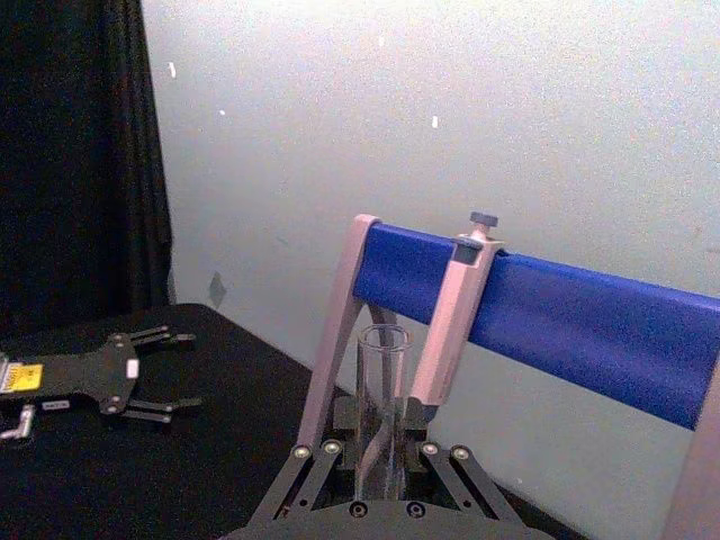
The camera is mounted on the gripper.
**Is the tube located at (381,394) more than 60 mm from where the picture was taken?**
Yep

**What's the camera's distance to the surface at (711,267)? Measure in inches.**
About 12.3 in.

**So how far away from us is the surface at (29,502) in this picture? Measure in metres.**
0.401 m or so.

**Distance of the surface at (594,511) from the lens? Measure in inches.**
That's 15.8 in.

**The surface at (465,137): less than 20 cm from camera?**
Nope

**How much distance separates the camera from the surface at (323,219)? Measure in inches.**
About 24.0 in.

